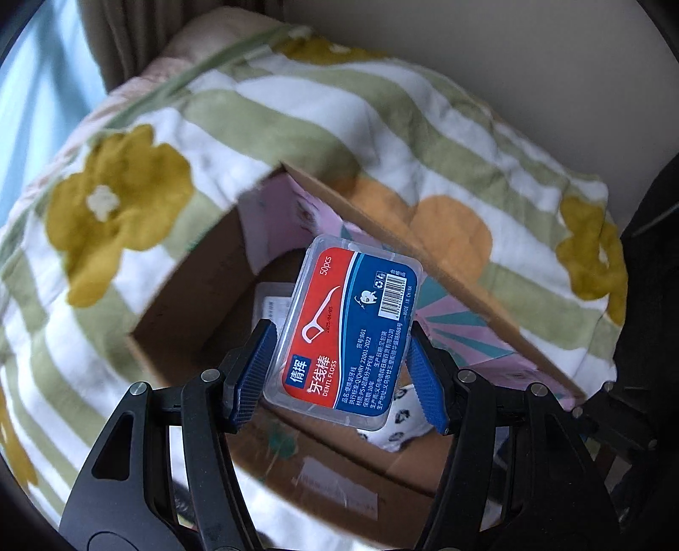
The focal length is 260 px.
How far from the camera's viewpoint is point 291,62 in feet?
1.330

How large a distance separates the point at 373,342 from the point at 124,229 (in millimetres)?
288

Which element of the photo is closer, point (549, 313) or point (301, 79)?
point (549, 313)

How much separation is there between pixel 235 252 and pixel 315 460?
0.172 meters

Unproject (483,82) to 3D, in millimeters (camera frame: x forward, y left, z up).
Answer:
(440, -340, 421)

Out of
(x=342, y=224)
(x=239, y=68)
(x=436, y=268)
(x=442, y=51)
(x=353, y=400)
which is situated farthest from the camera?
(x=442, y=51)

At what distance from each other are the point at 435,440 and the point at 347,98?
0.386 meters

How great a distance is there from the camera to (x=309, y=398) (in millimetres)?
90

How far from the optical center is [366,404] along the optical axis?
90mm

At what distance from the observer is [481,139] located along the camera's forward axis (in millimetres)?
333

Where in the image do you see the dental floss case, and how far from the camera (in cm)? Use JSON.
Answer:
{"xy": [346, 326], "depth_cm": 10.1}

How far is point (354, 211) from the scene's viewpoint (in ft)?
0.549

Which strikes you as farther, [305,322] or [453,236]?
[453,236]

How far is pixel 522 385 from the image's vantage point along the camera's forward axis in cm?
17.0

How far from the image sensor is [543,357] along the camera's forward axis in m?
0.132

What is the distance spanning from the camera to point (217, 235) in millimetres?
167

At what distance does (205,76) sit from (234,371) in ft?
1.671

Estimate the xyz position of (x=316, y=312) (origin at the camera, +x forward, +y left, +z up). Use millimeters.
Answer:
(103, 9, -21)

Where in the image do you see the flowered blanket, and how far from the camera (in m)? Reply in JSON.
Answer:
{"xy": [127, 178], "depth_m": 0.235}
